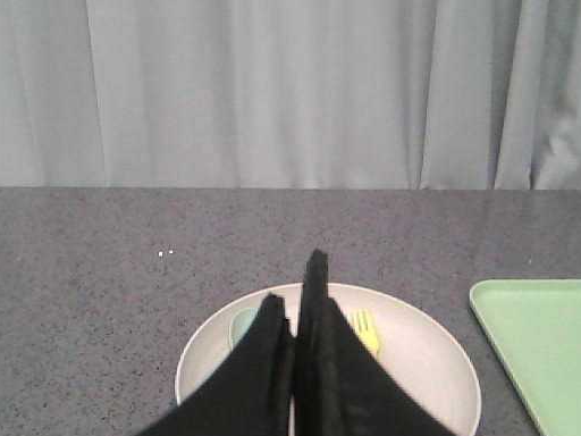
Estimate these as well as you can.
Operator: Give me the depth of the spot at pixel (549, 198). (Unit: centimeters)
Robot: Approx. 78cm.
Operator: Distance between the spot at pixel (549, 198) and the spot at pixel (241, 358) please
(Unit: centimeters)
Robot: Approx. 79cm.
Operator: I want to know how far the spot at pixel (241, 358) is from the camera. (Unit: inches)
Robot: Approx. 3in.
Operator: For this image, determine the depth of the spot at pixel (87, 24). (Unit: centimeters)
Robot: Approx. 68cm.
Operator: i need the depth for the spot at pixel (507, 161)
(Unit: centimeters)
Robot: Approx. 79cm.
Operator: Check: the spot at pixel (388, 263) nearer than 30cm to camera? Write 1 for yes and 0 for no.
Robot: 0
